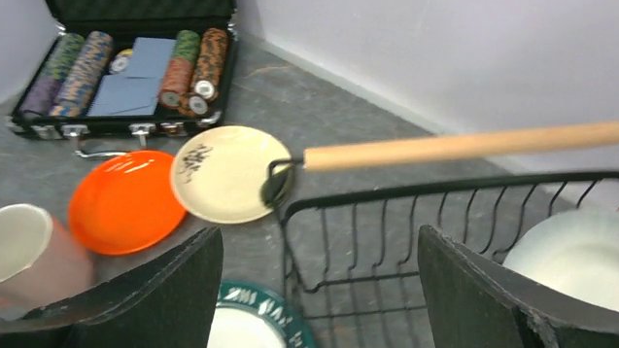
(1) Hey, if someone wanted to slide the white plate near x=591, y=253 so it lines up with the gripper, would they push it right or left in the photo?
Solution: Left
(2) The orange plate near x=127, y=211 is the target. Does the white plate near x=591, y=253 need to go farther from the camera or closer to it to reach it? Answer with one word.
Solution: Farther
(3) Compared with the orange plate near x=127, y=211, is the gripper farther left?
Solution: No
